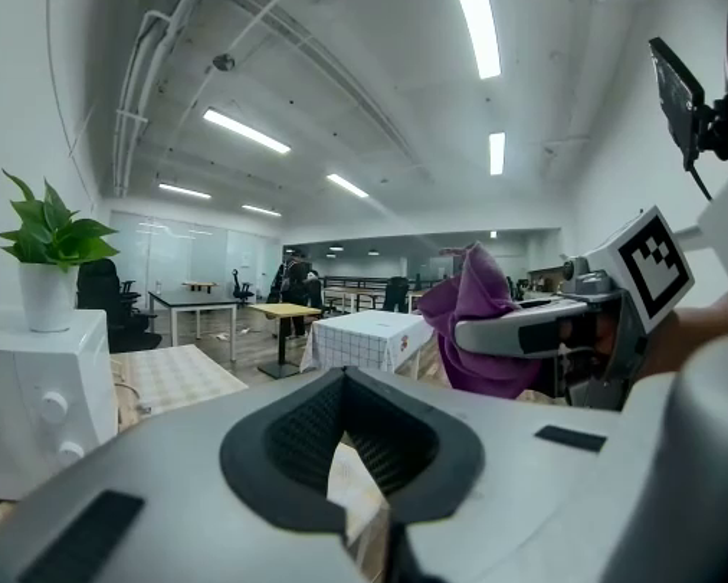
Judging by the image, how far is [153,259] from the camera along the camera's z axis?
3.780 metres

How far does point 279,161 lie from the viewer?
408.1 cm

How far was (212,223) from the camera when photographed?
191.15 inches

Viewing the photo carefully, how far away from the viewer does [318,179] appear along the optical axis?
194.72 inches

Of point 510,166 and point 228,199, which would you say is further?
point 228,199

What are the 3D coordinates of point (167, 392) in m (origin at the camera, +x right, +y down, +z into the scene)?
(-0.555, 0.316, 0.466)

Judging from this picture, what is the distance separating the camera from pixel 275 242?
20.779 ft

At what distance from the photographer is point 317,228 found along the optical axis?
228.66 inches

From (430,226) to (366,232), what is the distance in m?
1.588

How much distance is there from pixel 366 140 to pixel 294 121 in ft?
4.312

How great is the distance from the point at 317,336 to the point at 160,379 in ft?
3.547

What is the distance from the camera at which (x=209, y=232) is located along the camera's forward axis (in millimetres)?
4823

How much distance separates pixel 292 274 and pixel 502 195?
15.141 feet

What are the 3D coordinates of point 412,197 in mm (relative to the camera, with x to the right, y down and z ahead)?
(1183, -2195, 4846)

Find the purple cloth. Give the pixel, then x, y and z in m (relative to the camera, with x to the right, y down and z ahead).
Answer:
(484, 282), at (0.097, -0.005, 0.167)

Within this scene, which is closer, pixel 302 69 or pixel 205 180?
pixel 302 69

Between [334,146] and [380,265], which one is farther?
[380,265]

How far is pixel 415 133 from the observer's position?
2969 mm
